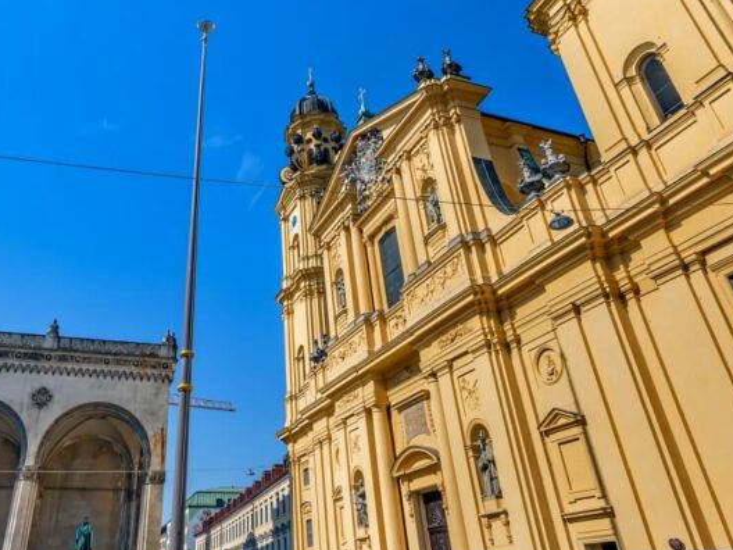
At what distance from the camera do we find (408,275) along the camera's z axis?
23.6 m

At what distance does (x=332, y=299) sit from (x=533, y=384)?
13652mm

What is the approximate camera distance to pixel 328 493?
27.5 metres

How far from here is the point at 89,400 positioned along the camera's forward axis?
31.4 meters

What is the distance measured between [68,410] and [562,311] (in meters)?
24.8

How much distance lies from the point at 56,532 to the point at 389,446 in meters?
20.2

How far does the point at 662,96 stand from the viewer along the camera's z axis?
17896 millimetres

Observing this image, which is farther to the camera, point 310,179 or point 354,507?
point 310,179

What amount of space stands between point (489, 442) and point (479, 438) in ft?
1.59

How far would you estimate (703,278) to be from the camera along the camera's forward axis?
15428 mm

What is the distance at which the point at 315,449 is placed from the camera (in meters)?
29.4

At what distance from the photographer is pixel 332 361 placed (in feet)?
93.1

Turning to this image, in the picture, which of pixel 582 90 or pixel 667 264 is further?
pixel 582 90

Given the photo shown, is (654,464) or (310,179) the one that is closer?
(654,464)

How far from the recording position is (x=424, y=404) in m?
22.5

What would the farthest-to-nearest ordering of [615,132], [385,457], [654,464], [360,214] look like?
[360,214] > [385,457] > [615,132] > [654,464]

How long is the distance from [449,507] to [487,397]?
3.67m

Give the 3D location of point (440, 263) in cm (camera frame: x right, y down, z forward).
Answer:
(229, -49, 2173)

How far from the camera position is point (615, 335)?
654 inches

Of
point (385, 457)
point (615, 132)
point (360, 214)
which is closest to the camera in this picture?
point (615, 132)

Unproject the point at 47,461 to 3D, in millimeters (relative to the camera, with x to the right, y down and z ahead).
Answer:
(-17105, 9997, 32219)

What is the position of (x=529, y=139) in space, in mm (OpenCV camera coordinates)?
(6214, -5462, 25745)

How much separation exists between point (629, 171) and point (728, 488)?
742cm
